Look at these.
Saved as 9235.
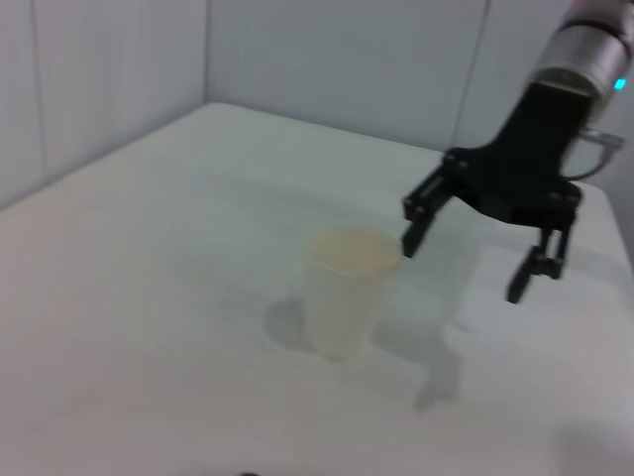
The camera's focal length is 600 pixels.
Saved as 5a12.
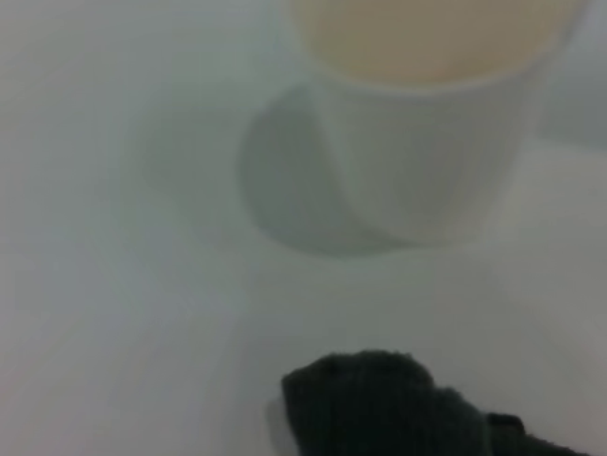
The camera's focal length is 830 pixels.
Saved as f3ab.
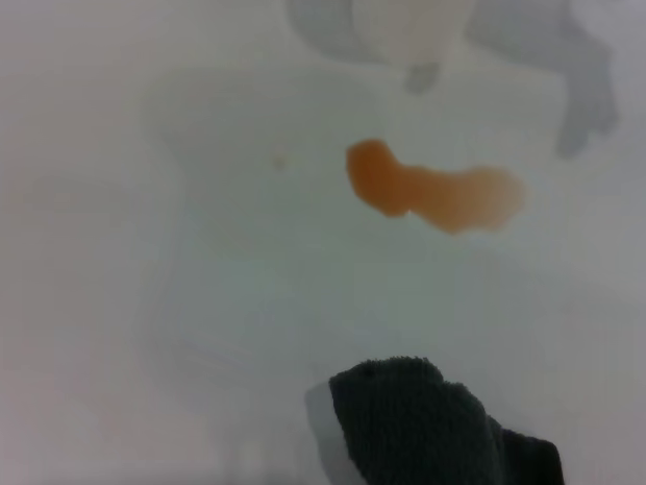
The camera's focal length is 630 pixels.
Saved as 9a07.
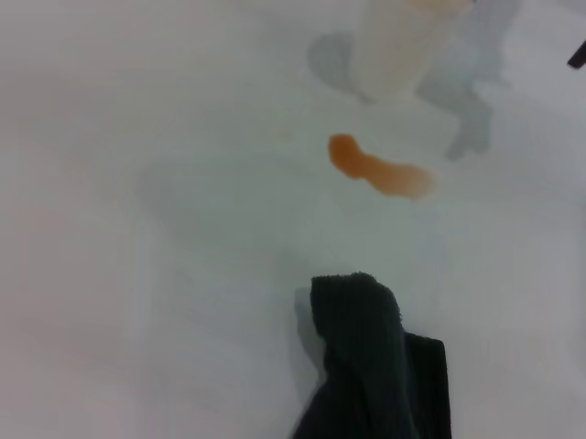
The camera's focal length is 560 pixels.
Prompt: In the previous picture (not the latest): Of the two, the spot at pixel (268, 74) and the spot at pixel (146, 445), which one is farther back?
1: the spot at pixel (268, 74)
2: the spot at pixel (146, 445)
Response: 1

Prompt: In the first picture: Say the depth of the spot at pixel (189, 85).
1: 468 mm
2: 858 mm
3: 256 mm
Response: 2

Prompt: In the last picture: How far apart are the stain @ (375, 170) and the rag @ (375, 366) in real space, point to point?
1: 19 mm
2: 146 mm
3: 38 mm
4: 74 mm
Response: 2

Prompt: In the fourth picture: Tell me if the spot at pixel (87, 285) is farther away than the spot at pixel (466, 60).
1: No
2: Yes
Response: 1

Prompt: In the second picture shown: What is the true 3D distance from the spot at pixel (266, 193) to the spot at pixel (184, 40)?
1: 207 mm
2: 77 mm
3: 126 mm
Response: 2

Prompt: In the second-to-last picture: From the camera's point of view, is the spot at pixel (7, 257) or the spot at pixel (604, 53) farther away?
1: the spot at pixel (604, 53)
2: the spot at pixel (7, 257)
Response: 1

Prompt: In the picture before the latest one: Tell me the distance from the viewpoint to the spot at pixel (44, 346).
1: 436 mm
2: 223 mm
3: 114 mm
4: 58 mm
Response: 2

